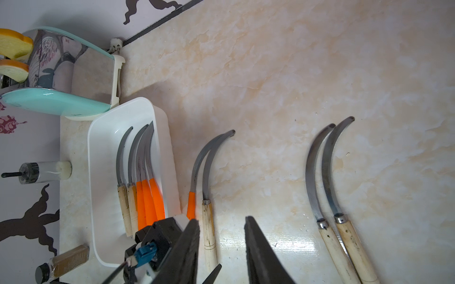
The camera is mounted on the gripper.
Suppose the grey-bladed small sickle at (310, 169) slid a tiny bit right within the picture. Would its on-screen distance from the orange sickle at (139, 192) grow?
yes
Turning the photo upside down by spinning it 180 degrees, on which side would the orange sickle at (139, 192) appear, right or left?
right
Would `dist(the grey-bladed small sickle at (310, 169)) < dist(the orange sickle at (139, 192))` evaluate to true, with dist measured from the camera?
yes
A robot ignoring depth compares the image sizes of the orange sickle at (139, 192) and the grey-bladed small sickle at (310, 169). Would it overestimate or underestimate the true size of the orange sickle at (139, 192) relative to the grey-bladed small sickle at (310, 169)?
underestimate
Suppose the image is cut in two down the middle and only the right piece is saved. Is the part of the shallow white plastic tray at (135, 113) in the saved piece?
no
